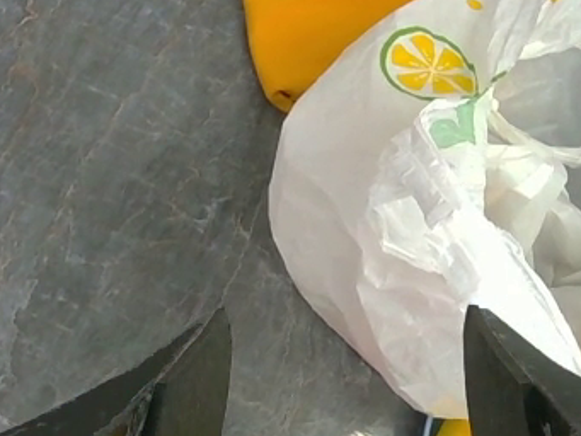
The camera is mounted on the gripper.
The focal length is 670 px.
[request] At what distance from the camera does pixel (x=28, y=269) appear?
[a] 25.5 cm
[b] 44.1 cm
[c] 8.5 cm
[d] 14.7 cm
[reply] [b] 44.1 cm
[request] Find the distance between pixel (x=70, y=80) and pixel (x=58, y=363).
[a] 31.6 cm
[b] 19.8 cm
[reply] [b] 19.8 cm
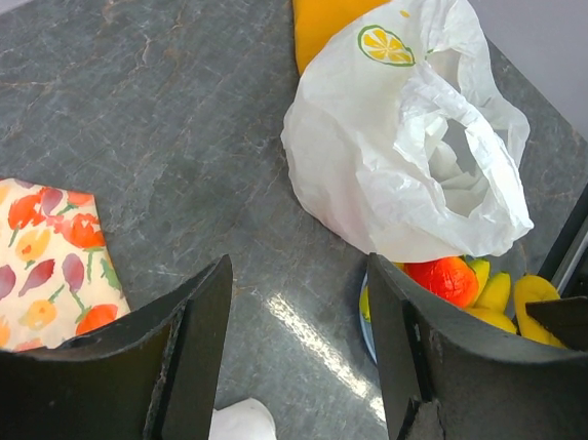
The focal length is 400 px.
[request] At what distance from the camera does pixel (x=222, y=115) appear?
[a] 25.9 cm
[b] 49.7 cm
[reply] [b] 49.7 cm
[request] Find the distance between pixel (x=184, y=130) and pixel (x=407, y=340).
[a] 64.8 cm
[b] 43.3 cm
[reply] [b] 43.3 cm
